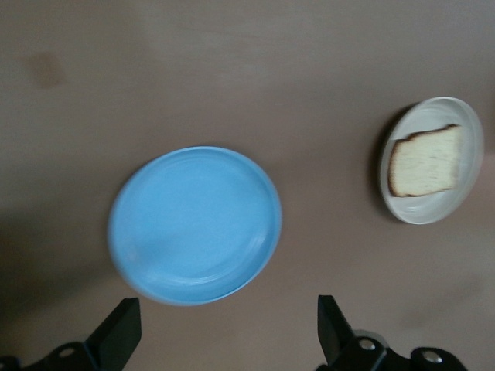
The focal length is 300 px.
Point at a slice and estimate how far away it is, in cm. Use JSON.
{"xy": [425, 160], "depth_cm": 45.8}
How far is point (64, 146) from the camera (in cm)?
30.8
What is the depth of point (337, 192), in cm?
43.8
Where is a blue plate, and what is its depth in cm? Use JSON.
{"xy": [195, 224], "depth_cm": 37.0}
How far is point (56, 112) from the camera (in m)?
0.299
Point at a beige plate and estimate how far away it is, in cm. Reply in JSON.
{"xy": [456, 202], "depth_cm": 49.6}
